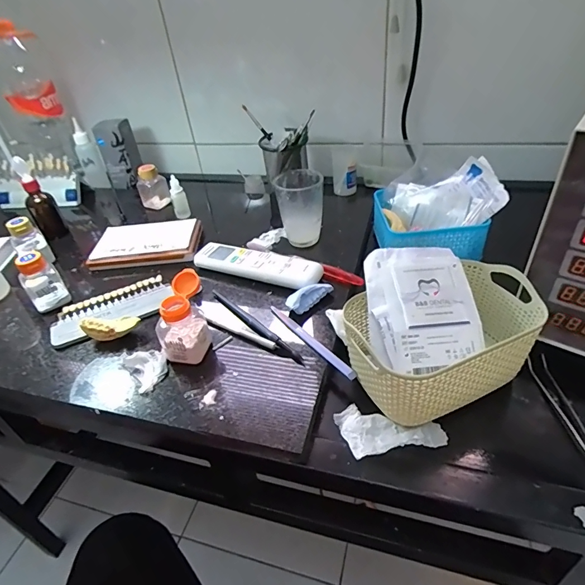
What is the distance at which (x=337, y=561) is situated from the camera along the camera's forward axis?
0.917 metres

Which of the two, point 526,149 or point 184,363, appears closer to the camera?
point 184,363

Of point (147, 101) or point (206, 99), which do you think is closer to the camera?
point (147, 101)

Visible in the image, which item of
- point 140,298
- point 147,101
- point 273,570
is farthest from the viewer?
point 273,570

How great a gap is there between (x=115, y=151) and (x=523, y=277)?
0.773 meters

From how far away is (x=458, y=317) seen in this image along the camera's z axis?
38.8cm

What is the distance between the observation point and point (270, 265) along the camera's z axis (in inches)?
20.67

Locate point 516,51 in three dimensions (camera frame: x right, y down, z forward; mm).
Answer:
(361, -389, 650)

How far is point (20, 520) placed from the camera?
93.8 cm

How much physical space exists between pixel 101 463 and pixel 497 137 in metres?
0.798

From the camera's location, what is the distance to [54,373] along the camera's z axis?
445 mm

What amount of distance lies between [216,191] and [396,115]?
401mm

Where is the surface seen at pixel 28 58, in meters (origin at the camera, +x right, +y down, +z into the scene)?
(-0.615, -0.545, 0.940)

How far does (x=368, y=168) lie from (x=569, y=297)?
463 millimetres

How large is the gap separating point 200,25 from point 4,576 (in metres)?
1.338

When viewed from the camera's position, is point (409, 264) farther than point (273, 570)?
No

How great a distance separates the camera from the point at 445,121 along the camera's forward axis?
0.710 metres

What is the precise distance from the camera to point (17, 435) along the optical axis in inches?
20.55

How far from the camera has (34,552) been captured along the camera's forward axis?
39.66 inches

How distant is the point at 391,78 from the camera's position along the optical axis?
2.275ft

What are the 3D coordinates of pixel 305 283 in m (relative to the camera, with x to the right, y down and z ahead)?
(0.015, -0.010, 0.489)

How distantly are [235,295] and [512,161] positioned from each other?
0.498 metres

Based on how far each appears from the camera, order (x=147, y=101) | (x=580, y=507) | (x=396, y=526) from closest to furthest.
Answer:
(x=580, y=507) < (x=396, y=526) < (x=147, y=101)
